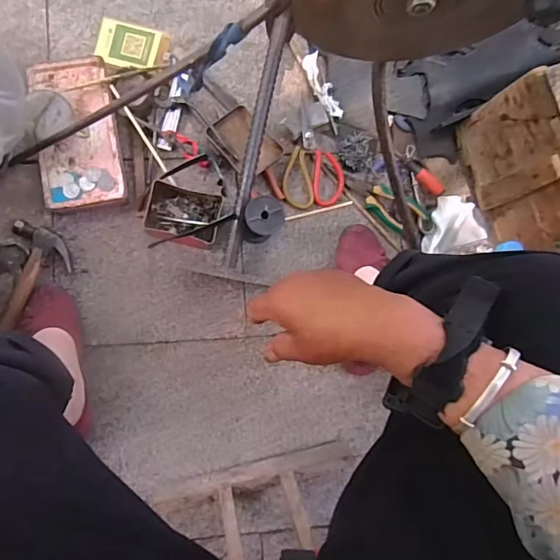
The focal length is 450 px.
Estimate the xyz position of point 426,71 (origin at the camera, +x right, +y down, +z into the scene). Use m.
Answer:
(0.239, -0.348, 0.781)

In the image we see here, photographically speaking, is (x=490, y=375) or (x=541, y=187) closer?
(x=490, y=375)

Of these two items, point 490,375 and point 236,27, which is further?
point 236,27

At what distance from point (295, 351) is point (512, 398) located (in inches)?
5.53

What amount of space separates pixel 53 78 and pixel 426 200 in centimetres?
63.3

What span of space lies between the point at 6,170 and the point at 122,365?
1.174ft

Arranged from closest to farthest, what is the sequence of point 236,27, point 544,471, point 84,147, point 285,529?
1. point 544,471
2. point 236,27
3. point 84,147
4. point 285,529

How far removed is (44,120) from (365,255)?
523mm

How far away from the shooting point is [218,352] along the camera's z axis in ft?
2.363

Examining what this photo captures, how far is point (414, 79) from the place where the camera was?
779 millimetres

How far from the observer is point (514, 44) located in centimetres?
76.7

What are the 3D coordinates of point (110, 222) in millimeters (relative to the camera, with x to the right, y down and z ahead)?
(-272, -92, 697)

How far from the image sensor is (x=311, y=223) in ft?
2.504

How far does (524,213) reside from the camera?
2.334 feet

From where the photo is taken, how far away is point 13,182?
673 mm

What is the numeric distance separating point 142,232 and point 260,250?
0.635ft

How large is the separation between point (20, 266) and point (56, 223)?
0.085m

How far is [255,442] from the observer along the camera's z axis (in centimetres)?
72.4

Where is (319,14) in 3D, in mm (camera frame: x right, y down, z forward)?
(27, -192, 329)

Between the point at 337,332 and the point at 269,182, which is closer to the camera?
the point at 337,332

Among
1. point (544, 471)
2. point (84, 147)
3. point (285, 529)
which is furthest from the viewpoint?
point (285, 529)

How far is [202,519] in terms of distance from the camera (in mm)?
698

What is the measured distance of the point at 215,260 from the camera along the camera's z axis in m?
0.729
